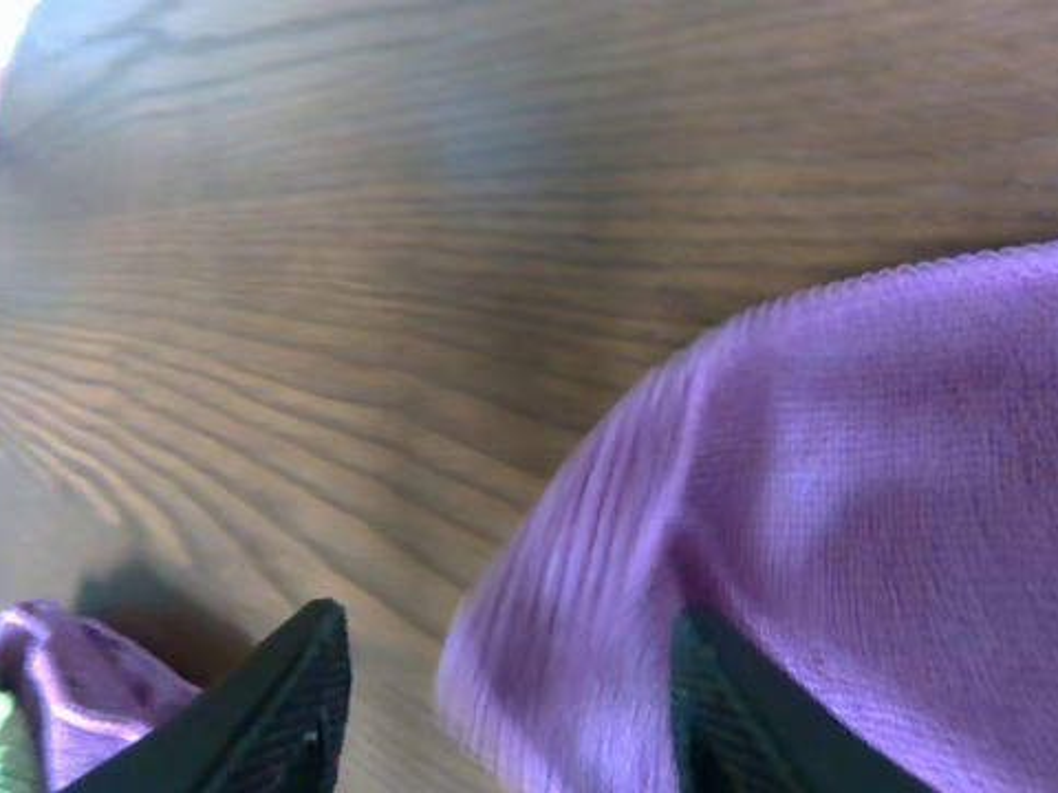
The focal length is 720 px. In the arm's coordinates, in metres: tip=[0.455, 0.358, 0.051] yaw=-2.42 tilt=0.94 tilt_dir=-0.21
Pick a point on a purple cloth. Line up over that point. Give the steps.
Purple cloth: at (898, 474)
Where the gripper would land: (693, 638)
Error right in the image ≈ 0.039 m
Error up in the image ≈ 0.028 m
Image right, in the arm's axes = (cos(yaw), sin(yaw)) = (cos(-2.42), sin(-2.42)) = (-0.751, -0.661)
Image up, in the arm's axes = (-sin(yaw), cos(yaw)) = (0.661, -0.751)
Move = error right · image right + error up · image up = 0.039 · (-0.751, -0.661) + 0.028 · (0.661, -0.751) = (-0.011, -0.047) m
Target = tip + move = (0.455, 0.358) + (-0.011, -0.047) = (0.444, 0.311) m
Distance to move = √((-0.011)² + (-0.047)²) = 0.048 m
Lined up before moving (within 0.02 m)? 0.048 ≥ 0.02, so no
